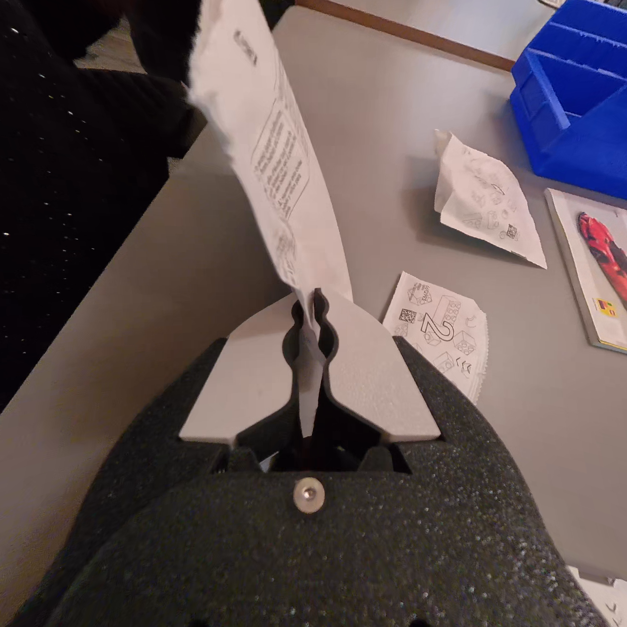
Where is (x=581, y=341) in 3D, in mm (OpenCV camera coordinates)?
(225, 23, 221)

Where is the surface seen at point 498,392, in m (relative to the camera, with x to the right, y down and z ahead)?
(0.133, 0.057, 0.189)

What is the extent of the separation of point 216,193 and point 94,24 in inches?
7.26

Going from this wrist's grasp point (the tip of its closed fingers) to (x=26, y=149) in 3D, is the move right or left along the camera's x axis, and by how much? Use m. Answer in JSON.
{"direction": "left", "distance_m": 0.164}

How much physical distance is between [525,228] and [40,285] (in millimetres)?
391

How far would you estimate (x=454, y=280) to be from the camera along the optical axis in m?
0.228

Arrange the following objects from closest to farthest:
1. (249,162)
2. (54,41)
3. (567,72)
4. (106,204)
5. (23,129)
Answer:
1. (249,162)
2. (23,129)
3. (106,204)
4. (54,41)
5. (567,72)

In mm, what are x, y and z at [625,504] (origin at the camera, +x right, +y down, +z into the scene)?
(199, 121, 167)

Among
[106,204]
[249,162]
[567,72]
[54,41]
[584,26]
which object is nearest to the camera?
[249,162]

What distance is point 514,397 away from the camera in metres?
0.189

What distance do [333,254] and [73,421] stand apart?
16.8 centimetres

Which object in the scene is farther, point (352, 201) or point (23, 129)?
point (352, 201)

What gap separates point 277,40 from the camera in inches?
14.37

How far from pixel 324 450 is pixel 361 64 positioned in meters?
0.493

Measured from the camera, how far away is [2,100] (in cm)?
14.1

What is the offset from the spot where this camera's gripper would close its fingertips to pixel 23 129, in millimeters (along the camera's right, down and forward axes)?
(-165, -95, 7)

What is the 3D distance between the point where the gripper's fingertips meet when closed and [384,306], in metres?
0.084

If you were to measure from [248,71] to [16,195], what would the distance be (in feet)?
0.548

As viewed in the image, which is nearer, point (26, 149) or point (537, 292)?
point (26, 149)

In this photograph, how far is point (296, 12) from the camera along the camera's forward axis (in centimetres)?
41.7

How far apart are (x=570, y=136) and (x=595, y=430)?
29.1cm

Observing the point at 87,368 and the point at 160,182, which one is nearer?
the point at 87,368

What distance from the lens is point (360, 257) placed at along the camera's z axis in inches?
8.78

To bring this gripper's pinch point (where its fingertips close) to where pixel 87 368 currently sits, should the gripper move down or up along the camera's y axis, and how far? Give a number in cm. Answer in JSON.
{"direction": "down", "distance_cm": 4.2}

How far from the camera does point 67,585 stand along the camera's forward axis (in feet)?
0.139

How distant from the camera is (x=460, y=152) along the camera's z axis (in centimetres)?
25.7

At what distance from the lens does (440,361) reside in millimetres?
188
